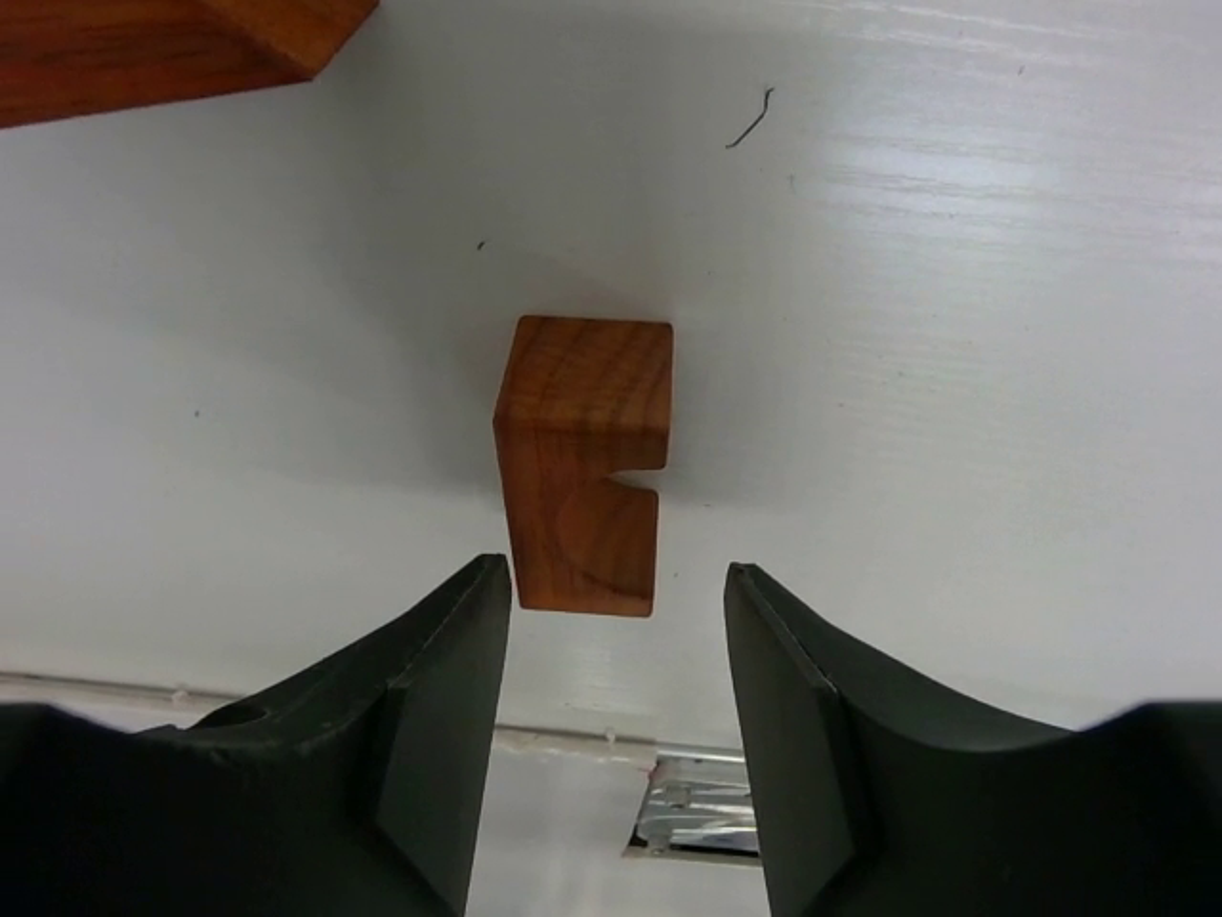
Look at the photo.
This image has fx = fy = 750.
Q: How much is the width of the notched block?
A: 2.7 cm
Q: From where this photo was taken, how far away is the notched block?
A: 13.2 cm
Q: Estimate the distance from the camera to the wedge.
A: 8.3 cm
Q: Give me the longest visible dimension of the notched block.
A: 6.2 cm
